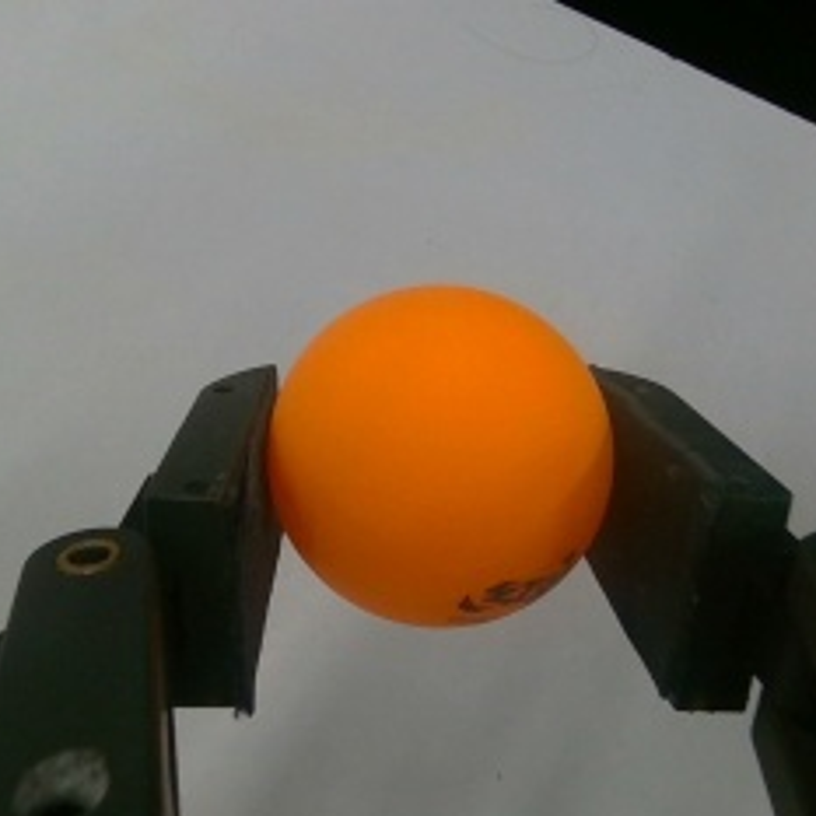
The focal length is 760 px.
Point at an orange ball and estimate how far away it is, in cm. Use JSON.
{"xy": [393, 523], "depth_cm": 8.0}
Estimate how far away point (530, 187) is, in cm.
24.9
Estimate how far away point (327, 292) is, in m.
0.216
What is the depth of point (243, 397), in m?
0.098
